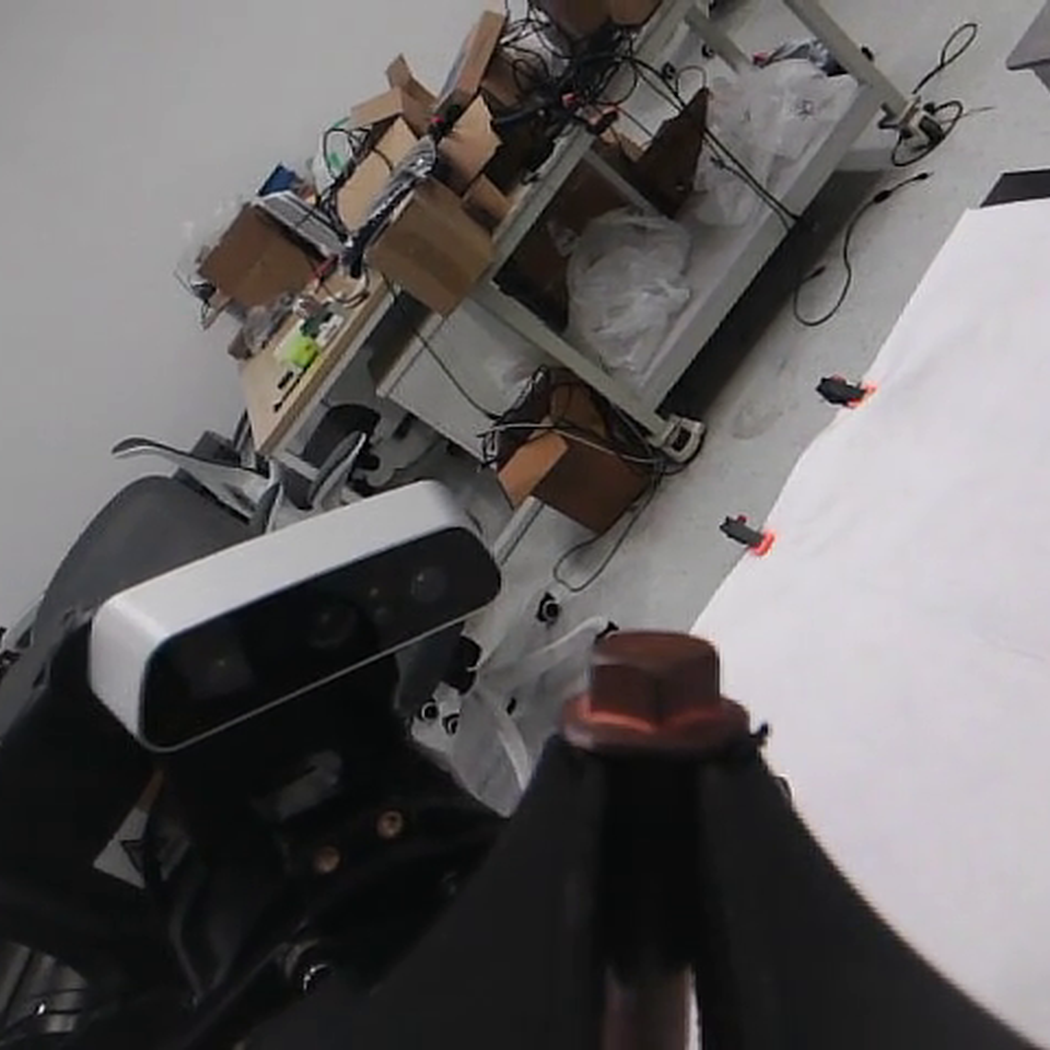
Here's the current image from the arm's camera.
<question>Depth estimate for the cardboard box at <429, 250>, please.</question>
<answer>201 cm</answer>
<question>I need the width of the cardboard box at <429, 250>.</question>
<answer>19 cm</answer>
